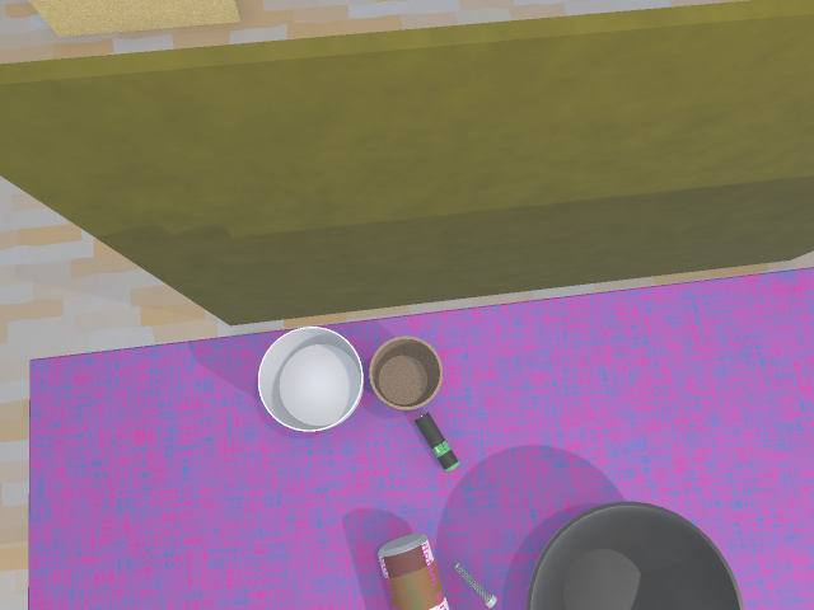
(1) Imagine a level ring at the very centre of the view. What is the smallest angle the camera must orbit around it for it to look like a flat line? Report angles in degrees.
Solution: around 78 degrees
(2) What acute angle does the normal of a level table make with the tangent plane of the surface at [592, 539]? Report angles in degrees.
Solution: around 43 degrees
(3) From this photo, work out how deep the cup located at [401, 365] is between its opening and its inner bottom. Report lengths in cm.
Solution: around 9 centimetres
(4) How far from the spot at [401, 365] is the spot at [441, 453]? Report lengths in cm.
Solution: around 11 centimetres
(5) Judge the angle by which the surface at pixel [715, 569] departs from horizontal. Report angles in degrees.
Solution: around 67 degrees
